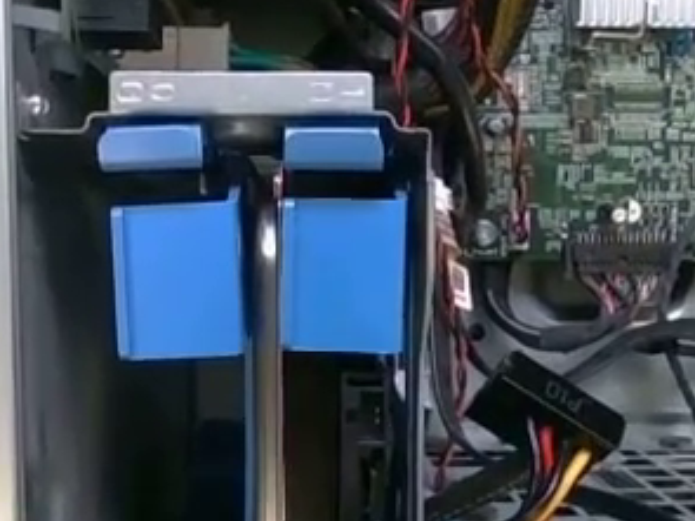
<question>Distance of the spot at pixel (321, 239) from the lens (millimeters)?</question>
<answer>I'd estimate 158 millimeters.</answer>
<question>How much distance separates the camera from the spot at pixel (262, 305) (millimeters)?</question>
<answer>Roughly 164 millimeters.</answer>
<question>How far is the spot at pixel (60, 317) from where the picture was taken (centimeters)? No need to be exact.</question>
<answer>18 centimeters.</answer>
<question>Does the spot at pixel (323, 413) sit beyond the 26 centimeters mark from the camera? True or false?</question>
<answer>false</answer>
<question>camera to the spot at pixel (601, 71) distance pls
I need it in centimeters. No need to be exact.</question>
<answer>It's roughly 30 centimeters from the lens.</answer>
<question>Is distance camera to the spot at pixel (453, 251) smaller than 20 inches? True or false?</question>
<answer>true</answer>
